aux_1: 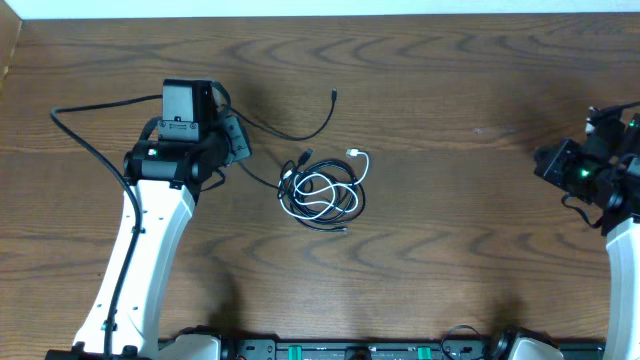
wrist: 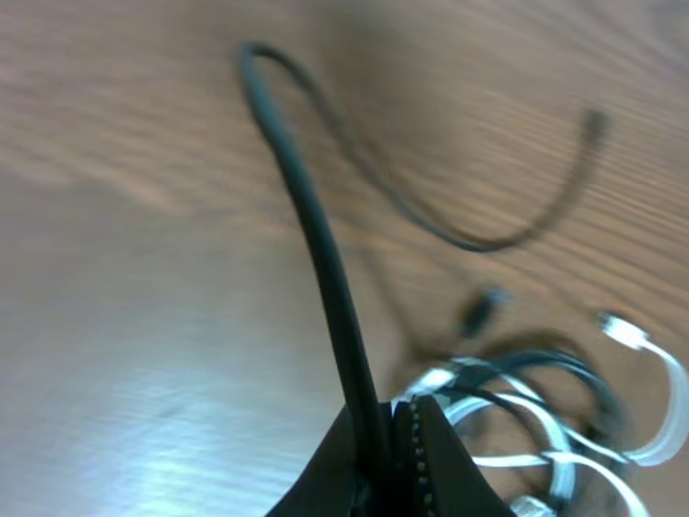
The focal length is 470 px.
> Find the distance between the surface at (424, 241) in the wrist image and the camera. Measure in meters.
0.296
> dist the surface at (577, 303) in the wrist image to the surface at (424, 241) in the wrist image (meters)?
0.120
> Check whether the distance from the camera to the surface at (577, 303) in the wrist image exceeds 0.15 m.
Yes
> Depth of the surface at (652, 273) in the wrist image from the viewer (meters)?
0.322
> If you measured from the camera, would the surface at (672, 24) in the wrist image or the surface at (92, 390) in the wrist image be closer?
surface at (92, 390) in the wrist image
